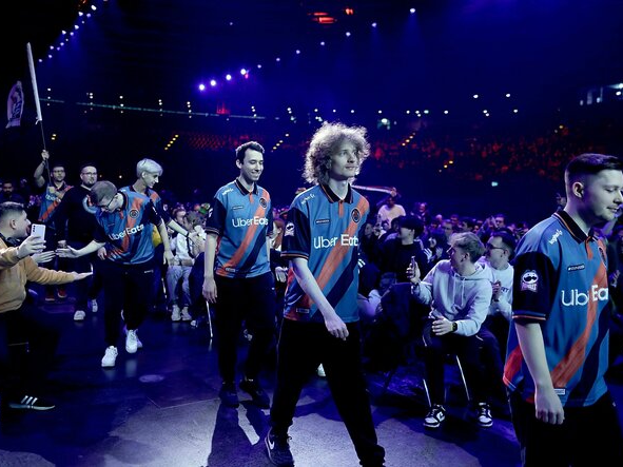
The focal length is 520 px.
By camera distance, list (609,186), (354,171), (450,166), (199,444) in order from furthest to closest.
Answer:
(450,166) > (199,444) > (354,171) > (609,186)

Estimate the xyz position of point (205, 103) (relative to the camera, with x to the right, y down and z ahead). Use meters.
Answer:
(-5.70, -6.95, 27.75)

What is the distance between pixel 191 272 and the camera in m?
7.48

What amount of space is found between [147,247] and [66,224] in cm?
323

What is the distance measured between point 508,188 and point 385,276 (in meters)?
15.4

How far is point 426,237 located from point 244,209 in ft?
19.3

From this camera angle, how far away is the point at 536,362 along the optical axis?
195 centimetres

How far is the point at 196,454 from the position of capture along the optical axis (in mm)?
3584

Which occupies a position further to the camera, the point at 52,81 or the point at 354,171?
the point at 52,81

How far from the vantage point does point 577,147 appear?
59.6 feet

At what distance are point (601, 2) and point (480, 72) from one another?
575 cm

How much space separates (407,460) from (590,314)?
80.5 inches

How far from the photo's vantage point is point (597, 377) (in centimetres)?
207

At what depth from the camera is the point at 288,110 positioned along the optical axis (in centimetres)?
2765

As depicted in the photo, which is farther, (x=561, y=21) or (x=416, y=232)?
(x=561, y=21)

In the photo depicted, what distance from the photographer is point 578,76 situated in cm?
1977

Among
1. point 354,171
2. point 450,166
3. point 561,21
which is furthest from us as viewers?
point 450,166

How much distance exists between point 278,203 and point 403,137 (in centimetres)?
670

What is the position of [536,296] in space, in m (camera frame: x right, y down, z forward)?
(0.87, 0.24, 1.97)

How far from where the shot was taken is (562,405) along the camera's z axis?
2035 mm

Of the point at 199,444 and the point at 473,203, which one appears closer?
the point at 199,444

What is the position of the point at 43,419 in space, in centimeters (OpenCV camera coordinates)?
(-215, 149, 418)

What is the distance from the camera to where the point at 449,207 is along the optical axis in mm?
20692
